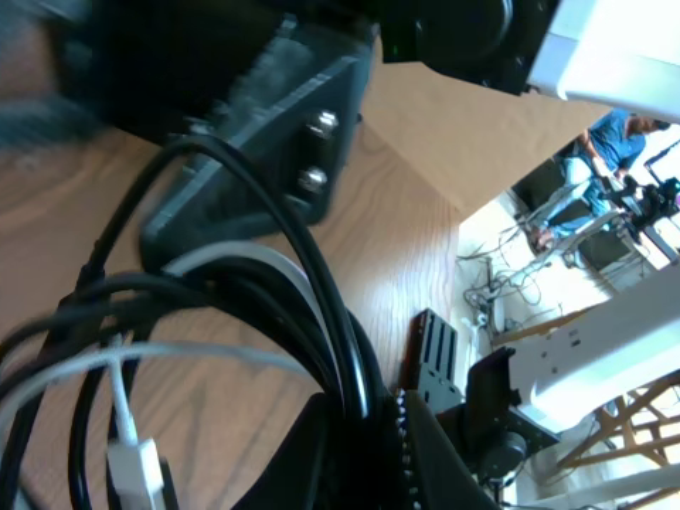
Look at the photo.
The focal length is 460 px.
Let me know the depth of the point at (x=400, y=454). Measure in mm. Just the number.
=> 75
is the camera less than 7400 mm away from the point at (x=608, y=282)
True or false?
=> true
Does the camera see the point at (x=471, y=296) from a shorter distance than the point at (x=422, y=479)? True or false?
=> false
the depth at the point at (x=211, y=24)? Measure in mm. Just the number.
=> 146
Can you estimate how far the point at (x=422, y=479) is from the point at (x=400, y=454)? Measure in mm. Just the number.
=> 14
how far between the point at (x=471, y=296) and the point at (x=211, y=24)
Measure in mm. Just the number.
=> 2613
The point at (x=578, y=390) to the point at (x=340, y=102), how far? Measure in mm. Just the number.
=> 303
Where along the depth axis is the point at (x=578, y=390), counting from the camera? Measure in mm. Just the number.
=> 332
